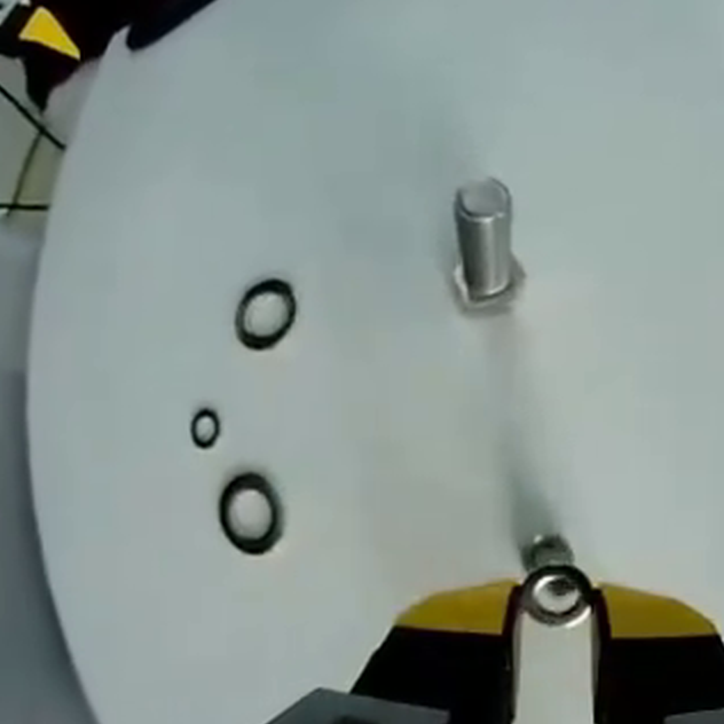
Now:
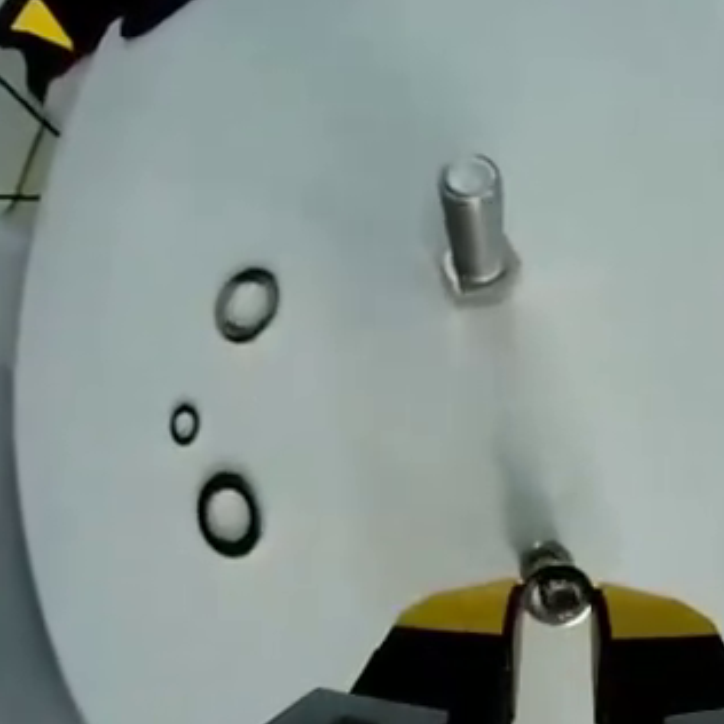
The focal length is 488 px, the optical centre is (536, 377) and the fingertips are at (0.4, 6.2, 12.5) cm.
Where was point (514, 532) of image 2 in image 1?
[517, 535]
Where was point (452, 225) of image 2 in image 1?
[464, 242]
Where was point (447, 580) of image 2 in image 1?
[448, 582]
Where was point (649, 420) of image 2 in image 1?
[642, 425]
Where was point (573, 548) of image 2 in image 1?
[574, 549]
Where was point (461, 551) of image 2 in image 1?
[464, 553]
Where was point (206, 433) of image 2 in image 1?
[227, 436]
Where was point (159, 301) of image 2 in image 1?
[176, 310]
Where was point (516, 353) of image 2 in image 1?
[520, 362]
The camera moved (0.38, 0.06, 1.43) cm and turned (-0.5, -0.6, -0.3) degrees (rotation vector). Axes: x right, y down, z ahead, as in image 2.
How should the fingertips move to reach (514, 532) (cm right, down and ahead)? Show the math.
In image 1: (517, 535)
Lens distortion: small
With the camera's turn undone = (517, 535) rotated by (0.5, 0.6, 0.3) degrees = (521, 530)
Shift in x = 521 - 514 = 7 px, too small to triangulate
Estimated depth ≈ 17.2 cm
Right of the camera ≈ -0.8 cm
Down from the camera ≈ 5.7 cm
Offset = (right, down, depth) - fingertips = (-0.8, 5.7, 17.2) - (0.4, 6.2, 12.5) = (-1.2, -0.5, 4.7) cm
If I closed now, would that point be between the fingertips? no
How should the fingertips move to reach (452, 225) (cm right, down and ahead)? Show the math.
In image 1: (464, 242)
Lens distortion: small
With the camera's turn undone = (464, 242) rotated by (0.5, 0.6, 0.3) degrees = (470, 237)
Shift in x = 470 - 452 = 18 px
Pixels from centre = 470 - 536 = -66 px
Depth = (focal length * move right - pixels from centre * move ahead) / shift = (488 * 0.38 - (-66) * 1.43) / 18 = (185.44 - (-94.38)) / 18 = 279.82 / 18 = 15.5 cm
Right of the camera ≈ -2.8 cm
Down from the camera ≈ -5.0 cm
Offset = (right, down, depth) - fingertips = (-2.8, -5.0, 15.5) - (0.4, 6.2, 12.5) = (-3.2, -11.2, 3.0) cm
If I closed now, would that point be between the fingertips? no
